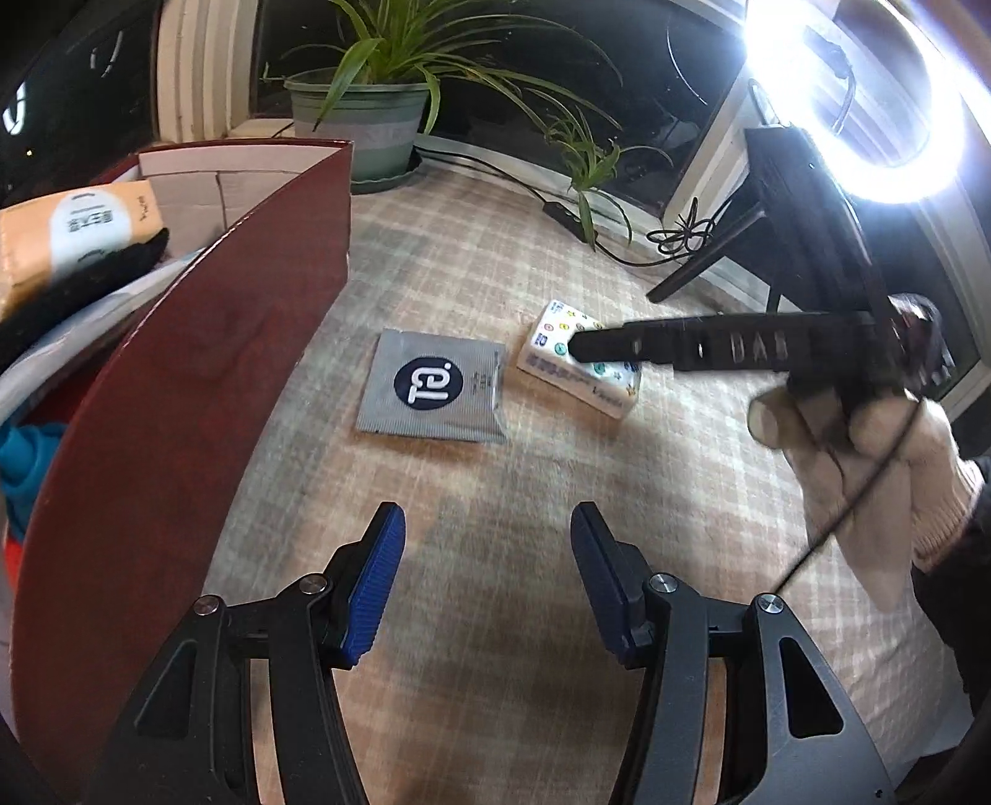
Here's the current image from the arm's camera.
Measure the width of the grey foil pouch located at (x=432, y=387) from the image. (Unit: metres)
0.072m
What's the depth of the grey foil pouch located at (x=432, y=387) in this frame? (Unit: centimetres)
20.2cm
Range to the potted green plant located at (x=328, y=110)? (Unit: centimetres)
16.8cm
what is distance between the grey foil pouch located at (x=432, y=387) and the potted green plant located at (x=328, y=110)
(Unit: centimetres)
19.4cm
